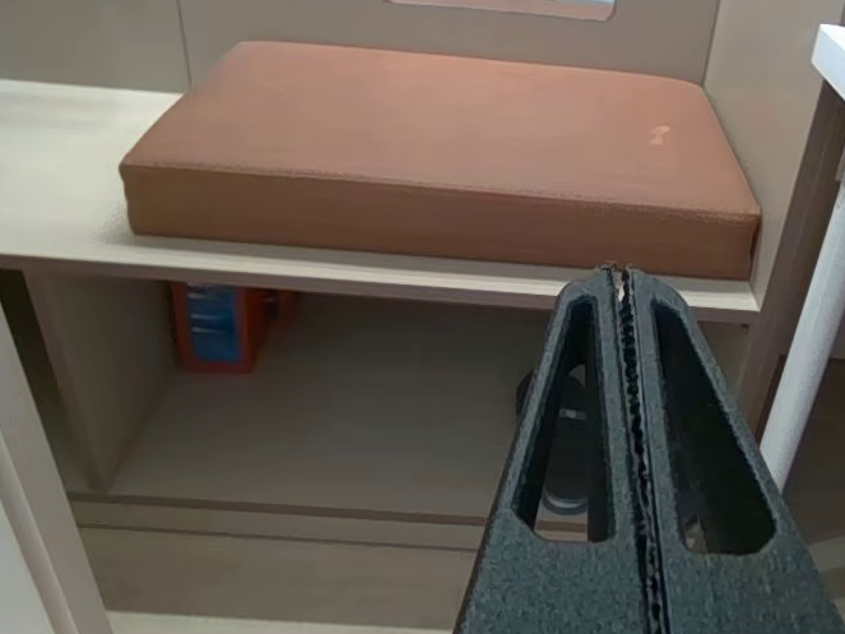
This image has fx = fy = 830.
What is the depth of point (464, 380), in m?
1.299
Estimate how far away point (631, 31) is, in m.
1.221
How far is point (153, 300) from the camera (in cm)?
115.6
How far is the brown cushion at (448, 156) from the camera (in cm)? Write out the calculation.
Real span ~ 68.2 cm
Endpoints: (145, 133), (745, 179)
Apparent span = sqrt((745 - 145)**2 + (179 - 133)**2) = 602 px
Depth = focal length * real span / apparent span = 830 * 68.2 / 602 = 94.0 cm
